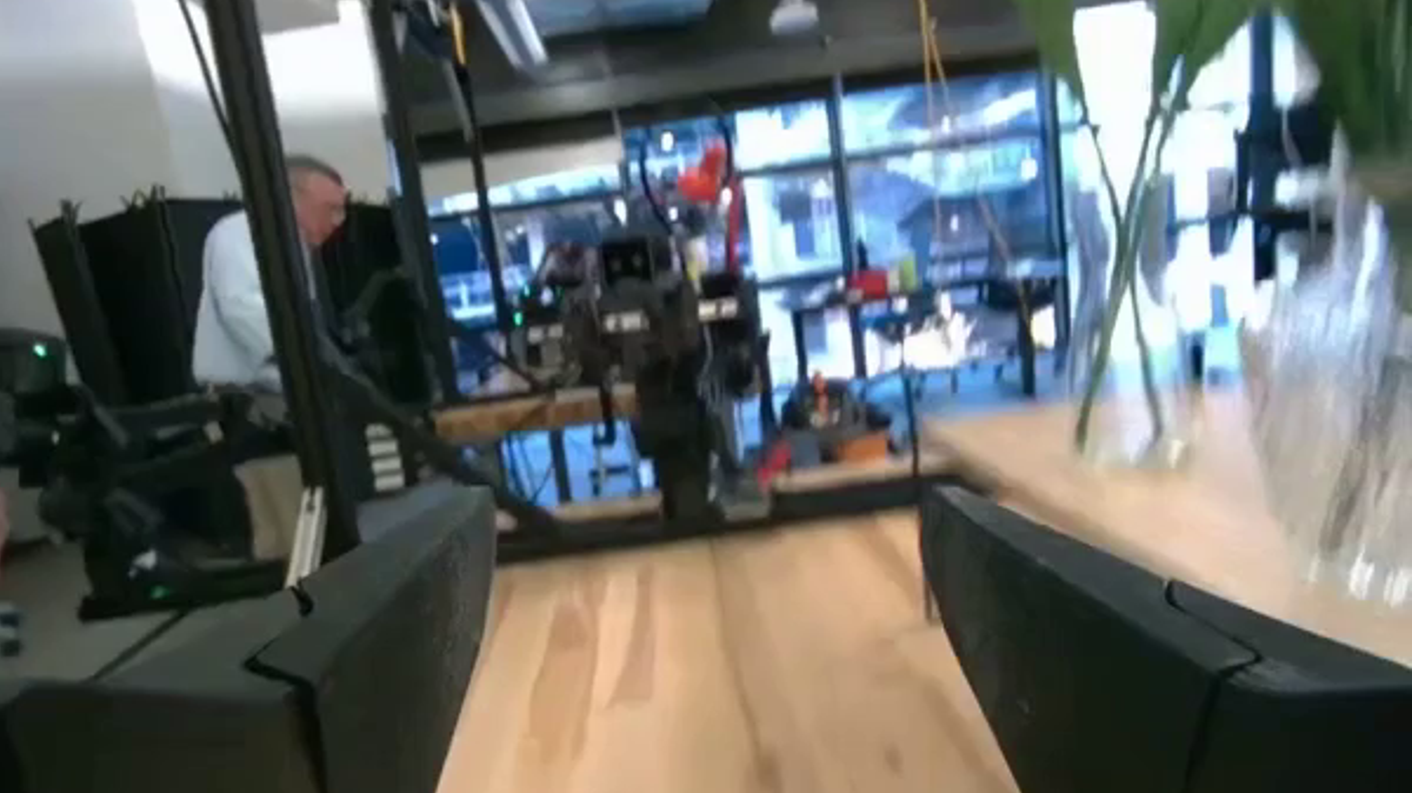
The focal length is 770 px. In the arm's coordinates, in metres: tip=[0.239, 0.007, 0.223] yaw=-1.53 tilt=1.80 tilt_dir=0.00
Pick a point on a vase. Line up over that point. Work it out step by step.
Vase: pixel (1133, 340)
Where the gripper would land: below the image
Error right in the image ≈ 0.227 m
Error up in the image ≈ 0.272 m
Image right, in the arm's axes = (cos(yaw), sin(yaw)) = (cos(-1.53), sin(-1.53)) = (0.041, -0.999)
Image up, in the arm's axes = (-sin(yaw), cos(yaw)) = (0.999, 0.041)
Move = error right * image right + error up * image up = 0.227 * (0.041, -0.999) + 0.272 * (0.999, 0.041) = (0.281, -0.216) m
Goal = tip + move = (0.239, 0.007) + (0.281, -0.216) = (0.520, -0.209) m
Length of the move = sqrt(0.281^2 + (-0.216)^2) = 0.354 m
Lined up already (within 0.02 m)? 0.354 >= 0.02, so no
